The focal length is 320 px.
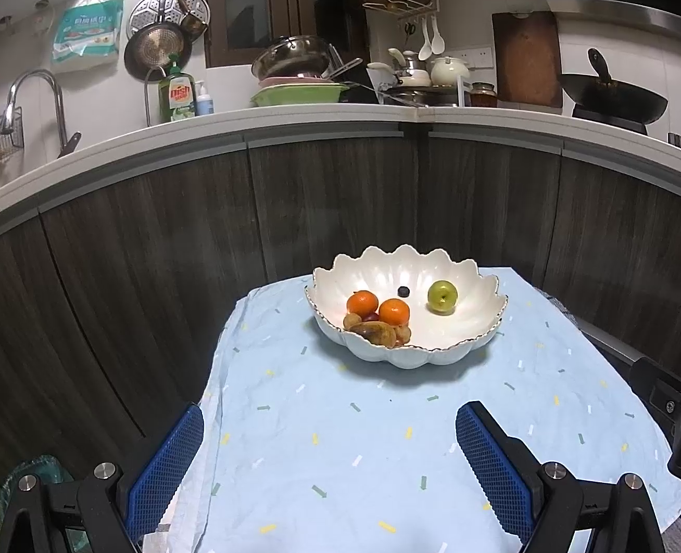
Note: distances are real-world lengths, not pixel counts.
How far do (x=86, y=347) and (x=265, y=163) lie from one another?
0.497 metres

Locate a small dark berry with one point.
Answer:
(402, 291)

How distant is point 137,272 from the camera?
1.611ft

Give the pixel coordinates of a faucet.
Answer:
[60, 110]

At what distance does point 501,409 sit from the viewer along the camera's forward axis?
30.8 cm

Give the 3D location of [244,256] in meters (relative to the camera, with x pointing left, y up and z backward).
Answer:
(0.189, 0.042, -0.614)

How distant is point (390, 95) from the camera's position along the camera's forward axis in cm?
117.9

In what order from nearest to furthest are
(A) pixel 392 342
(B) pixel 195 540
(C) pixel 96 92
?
(B) pixel 195 540 < (A) pixel 392 342 < (C) pixel 96 92

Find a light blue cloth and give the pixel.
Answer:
[360, 481]

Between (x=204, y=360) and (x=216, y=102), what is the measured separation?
83.3 centimetres

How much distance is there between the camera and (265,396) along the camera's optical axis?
1.128 ft

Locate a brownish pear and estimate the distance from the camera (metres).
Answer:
(375, 333), 0.352 metres

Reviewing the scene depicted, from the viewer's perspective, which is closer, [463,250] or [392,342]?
[392,342]

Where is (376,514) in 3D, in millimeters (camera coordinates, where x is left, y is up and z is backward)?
(-32, -197, -212)

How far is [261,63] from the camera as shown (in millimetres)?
832

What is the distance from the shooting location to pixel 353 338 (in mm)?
340

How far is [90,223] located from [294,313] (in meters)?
0.391

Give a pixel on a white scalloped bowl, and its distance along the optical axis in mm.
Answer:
[458, 348], 325 mm

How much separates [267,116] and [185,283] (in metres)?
0.346

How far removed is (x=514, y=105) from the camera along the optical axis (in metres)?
0.930

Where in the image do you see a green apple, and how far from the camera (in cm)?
(441, 297), 46.2 cm

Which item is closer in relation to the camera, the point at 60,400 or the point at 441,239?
the point at 60,400

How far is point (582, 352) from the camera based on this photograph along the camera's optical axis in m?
0.362
